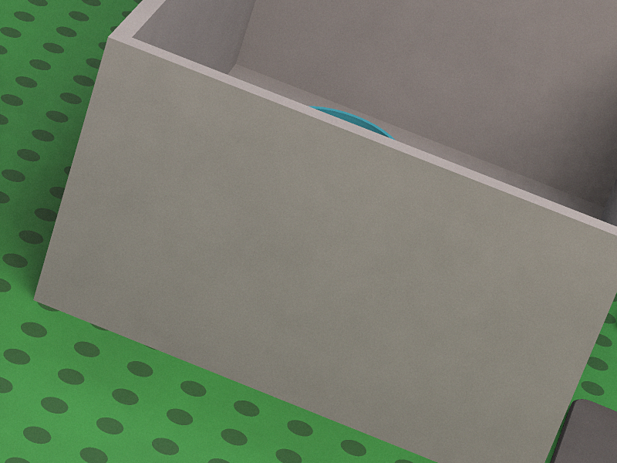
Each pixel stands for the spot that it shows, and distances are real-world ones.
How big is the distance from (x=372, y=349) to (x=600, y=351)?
0.775ft

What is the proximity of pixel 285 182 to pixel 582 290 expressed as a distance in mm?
168

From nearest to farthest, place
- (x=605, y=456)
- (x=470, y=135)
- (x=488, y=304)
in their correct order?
(x=488, y=304)
(x=605, y=456)
(x=470, y=135)

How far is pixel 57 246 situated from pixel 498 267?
24.9cm

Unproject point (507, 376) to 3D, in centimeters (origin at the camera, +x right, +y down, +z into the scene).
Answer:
(10.8, 7.9, 128.1)

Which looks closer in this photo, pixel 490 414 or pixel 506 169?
pixel 490 414

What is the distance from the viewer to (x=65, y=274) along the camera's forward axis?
4.338ft

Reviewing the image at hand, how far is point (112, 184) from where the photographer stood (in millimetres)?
1291

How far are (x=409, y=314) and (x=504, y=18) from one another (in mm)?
391

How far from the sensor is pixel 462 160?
165.0cm

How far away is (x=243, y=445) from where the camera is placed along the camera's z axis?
1.272 metres

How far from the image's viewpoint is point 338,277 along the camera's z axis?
50.44 inches

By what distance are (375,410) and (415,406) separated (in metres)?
0.023

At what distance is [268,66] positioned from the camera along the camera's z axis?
5.479 ft

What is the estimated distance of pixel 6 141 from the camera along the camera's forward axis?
1484 millimetres

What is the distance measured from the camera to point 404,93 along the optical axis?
1.653 m

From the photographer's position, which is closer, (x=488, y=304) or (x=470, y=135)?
(x=488, y=304)

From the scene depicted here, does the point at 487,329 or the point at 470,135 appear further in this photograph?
the point at 470,135

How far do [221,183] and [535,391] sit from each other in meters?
0.204

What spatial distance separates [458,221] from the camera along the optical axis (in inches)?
49.21

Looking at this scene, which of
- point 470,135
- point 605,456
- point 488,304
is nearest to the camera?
point 488,304

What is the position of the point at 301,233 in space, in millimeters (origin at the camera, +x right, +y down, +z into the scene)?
(-4, 1, 1276)

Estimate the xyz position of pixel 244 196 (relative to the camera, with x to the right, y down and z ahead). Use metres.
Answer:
(-0.035, -0.019, 1.275)
